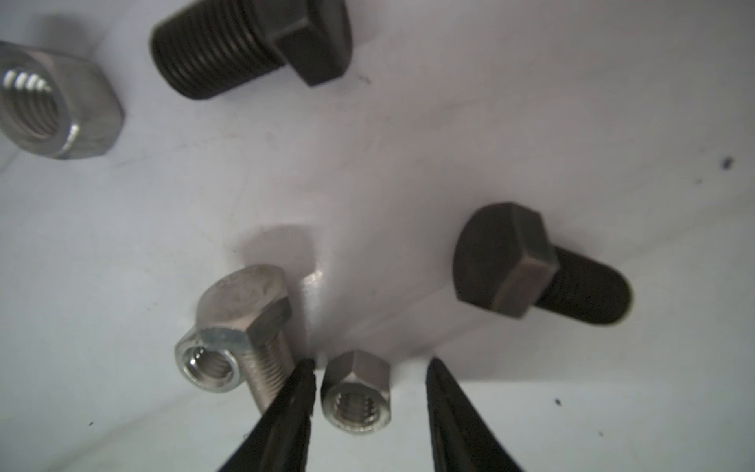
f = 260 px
Q: What 3D move, in the hand's own frame, puts the fingertips on the silver screw at (249, 327)? Use a full sentence.
A: In the tool frame, the silver screw at (249, 327) is offset from the fingertips by 0.031 meters left, 0.037 meters up and 0.014 meters back.
Q: Give the straight-line distance between the small silver nut at (355, 393) and the tool tip. Use a full sentence.
A: The straight-line distance between the gripper tips and the small silver nut at (355, 393) is 0.012 meters.
